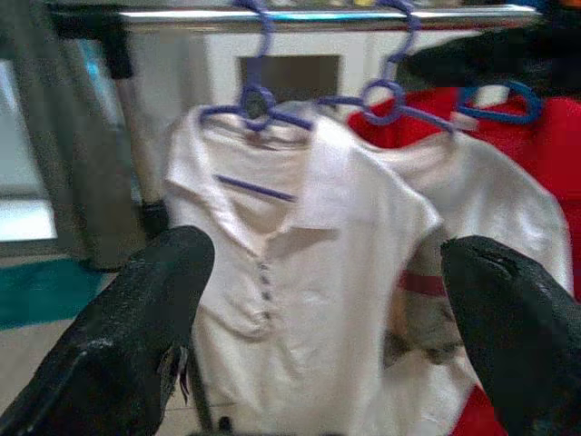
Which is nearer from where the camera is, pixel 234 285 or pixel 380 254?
pixel 380 254

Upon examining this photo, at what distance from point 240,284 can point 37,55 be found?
0.891 metres

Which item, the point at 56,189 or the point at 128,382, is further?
the point at 56,189

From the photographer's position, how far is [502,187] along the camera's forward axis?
1.083 feet

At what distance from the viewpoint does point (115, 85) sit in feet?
1.000

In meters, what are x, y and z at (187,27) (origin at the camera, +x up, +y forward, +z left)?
(0.152, 0.294, 0.087)

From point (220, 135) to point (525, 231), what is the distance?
0.308m

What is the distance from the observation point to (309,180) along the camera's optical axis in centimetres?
31.5

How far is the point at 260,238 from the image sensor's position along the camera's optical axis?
1.332 ft

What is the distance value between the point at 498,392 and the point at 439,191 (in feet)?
0.964

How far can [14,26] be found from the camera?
34.73 inches

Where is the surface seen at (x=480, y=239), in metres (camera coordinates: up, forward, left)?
(-0.006, 0.092, -0.047)

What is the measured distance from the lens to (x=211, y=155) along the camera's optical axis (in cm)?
39.5

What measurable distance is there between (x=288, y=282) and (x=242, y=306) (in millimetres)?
103

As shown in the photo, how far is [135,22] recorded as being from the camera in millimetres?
284

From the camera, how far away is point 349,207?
0.318 meters

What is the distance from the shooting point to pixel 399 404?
503mm

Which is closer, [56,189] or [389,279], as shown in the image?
[389,279]

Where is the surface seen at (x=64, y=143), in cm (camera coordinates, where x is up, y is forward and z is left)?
(20.6, 104.0, 66.0)

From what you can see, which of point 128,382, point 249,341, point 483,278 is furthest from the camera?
point 249,341

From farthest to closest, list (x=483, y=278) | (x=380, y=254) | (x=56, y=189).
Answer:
(x=56, y=189), (x=380, y=254), (x=483, y=278)

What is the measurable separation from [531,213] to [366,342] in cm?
20.1

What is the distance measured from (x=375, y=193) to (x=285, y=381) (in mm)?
318
